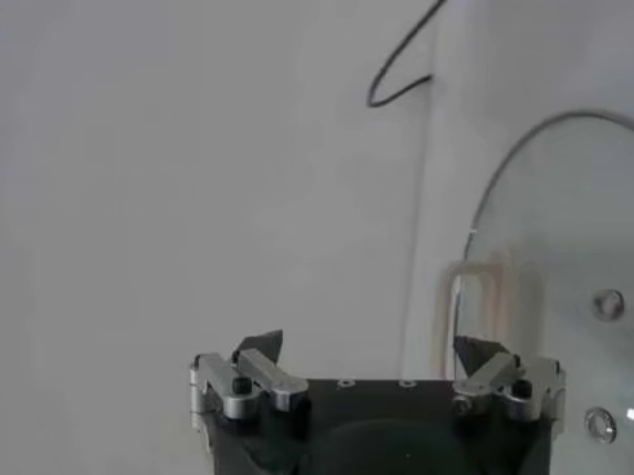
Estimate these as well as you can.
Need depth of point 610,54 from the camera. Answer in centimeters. 22.9 centimetres
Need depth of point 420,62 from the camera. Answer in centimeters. 62.7 centimetres
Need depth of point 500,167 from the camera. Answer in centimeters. 34.1 centimetres
